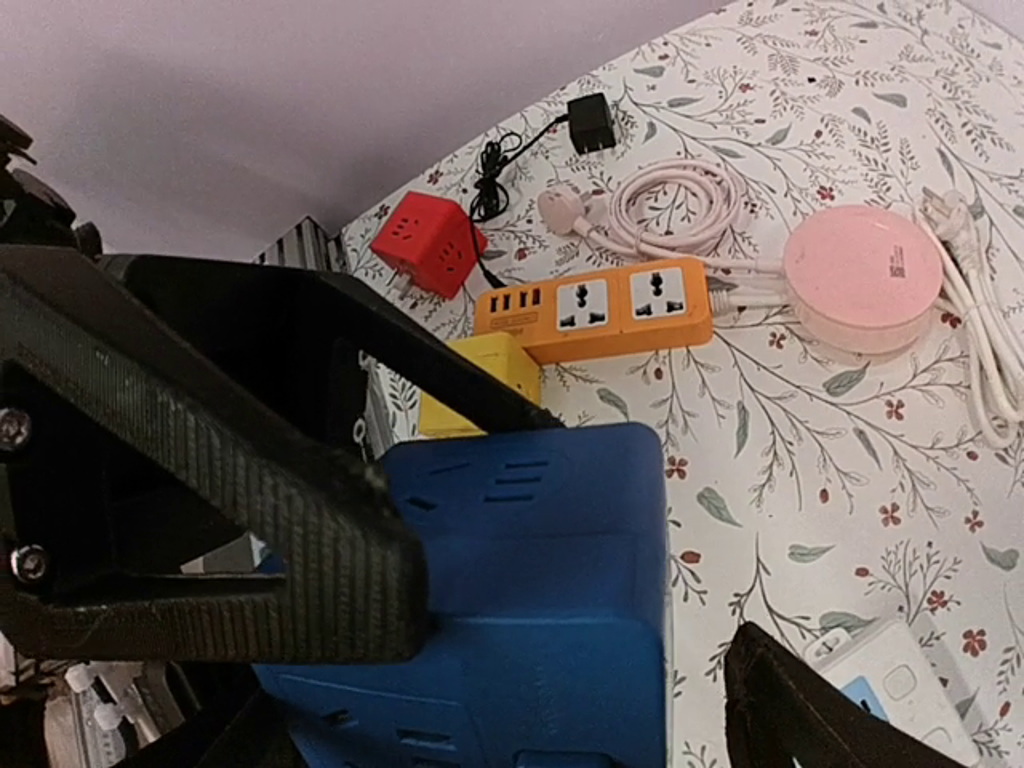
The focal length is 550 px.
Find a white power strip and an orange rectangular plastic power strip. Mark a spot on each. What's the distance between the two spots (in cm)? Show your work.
White power strip: pixel (884, 672), depth ≈ 19.7 cm
Orange rectangular plastic power strip: pixel (642, 308), depth ≈ 32.9 cm
Offset across the image ≈ 21.3 cm
Depth offset = 32.9 - 19.7 = 13.2 cm
Total distance = √(offset across the image² + depth offset²) = √(21.3² + 13.2²) = 25.1 cm
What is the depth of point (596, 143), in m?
0.426
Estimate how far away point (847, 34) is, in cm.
37.9
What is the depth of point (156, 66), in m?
0.365
